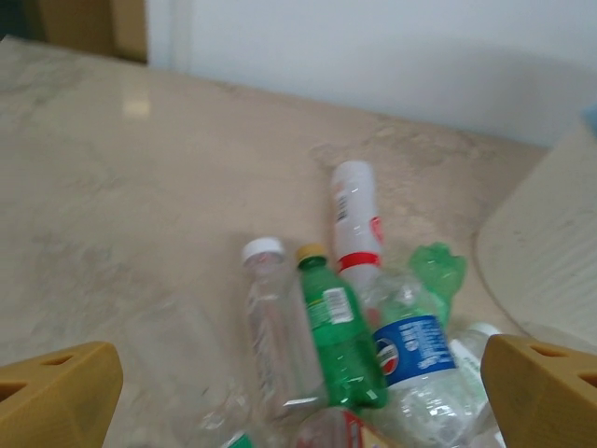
Operator: A graduated filter darkens the photo progressively toward its bottom edge. Which of the yellow cap at [313, 249] or the blue-capped bottle at [427, 413] gets darkened more?
Robot: the blue-capped bottle
Operator: If the camera were centred on the blue-capped bottle at [427, 413] and should pan to centre the yellow cap at [313, 249], which pan direction would be an error, left or right?
Robot: right
Operator: After turning this image 90 degrees to the left, is the blue-capped bottle at [427, 413] in the top or bottom half?
Robot: top
